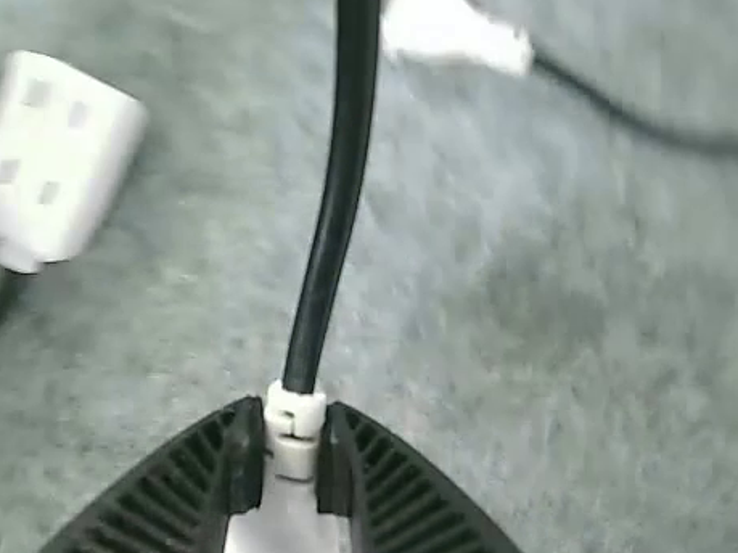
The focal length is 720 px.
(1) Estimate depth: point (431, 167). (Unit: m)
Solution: 0.219 m
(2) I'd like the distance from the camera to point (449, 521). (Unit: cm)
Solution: 9.8 cm
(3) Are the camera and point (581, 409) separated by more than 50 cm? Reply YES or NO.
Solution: NO
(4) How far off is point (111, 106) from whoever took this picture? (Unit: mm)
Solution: 189 mm
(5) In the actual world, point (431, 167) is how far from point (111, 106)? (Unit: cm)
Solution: 9.1 cm
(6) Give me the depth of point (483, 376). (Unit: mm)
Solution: 221 mm
